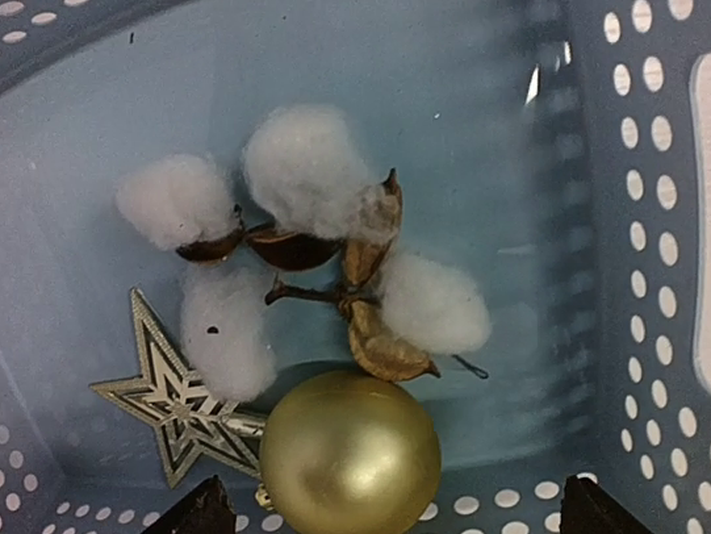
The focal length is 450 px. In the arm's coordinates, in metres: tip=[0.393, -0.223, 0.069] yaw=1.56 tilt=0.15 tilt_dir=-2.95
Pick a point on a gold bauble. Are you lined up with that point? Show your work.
Gold bauble: at (350, 442)
Where the gripper would land: (402, 438)
Gap right in the image ≈ -0.014 m
Gap up in the image ≈ 0.001 m
Image right, in the arm's axes = (cos(yaw), sin(yaw)) = (cos(1.56), sin(1.56)) = (0.011, 1.000)
Image up, in the arm's axes = (-sin(yaw), cos(yaw)) = (-1.000, 0.011)
Move = gap right × image right + gap up × image up = -0.014 × (0.011, 1.000) + 0.001 × (-1.000, 0.011) = (-0.001, -0.014) m
Target = tip + move = (0.393, -0.223) + (-0.001, -0.014) = (0.392, -0.237) m
Distance to move = √((-0.001)² + (-0.014)²) = 0.014 m
Lined up (within 0.02 m)? 0.014 < 0.02, so yes
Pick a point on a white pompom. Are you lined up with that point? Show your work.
White pompom: at (178, 201)
Where the gripper would land: (402, 438)
Gap right in the image ≈ -0.062 m
Gap up in the image ≈ 0.065 m
Image right, in the arm's axes = (cos(yaw), sin(yaw)) = (cos(1.56), sin(1.56)) = (0.011, 1.000)
Image up, in the arm's axes = (-sin(yaw), cos(yaw)) = (-1.000, 0.011)
Move = gap right × image right + gap up × image up = -0.062 × (0.011, 1.000) + 0.065 × (-1.000, 0.011) = (-0.066, -0.061) m
Target = tip + move = (0.393, -0.223) + (-0.066, -0.061) = (0.327, -0.284) m
Distance to move = √((-0.066)² + (-0.061)²) = 0.090 m
Lined up (within 0.02 m)? 0.090 ≥ 0.02, so no
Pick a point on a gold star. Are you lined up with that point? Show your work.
Gold star: at (192, 422)
Where the gripper would land: (402, 438)
Gap right in the image ≈ -0.083 m
Gap up in the image ≈ -0.021 m (as if seen from straight overhead; perspective puts the point's pixel above the landing spot)
Image right, in the arm's axes = (cos(yaw), sin(yaw)) = (cos(1.56), sin(1.56)) = (0.011, 1.000)
Image up, in the arm's axes = (-sin(yaw), cos(yaw)) = (-1.000, 0.011)
Move = gap right × image right + gap up × image up = -0.083 × (0.011, 1.000) + (-0.021) × (-1.000, 0.011) = (0.020, -0.083) m
Target = tip + move = (0.393, -0.223) + (0.020, -0.083) = (0.413, -0.306) m
Distance to move = √(0.020² + (-0.083)²) = 0.085 m
Lined up (within 0.02 m)? 0.085 ≥ 0.02, so no
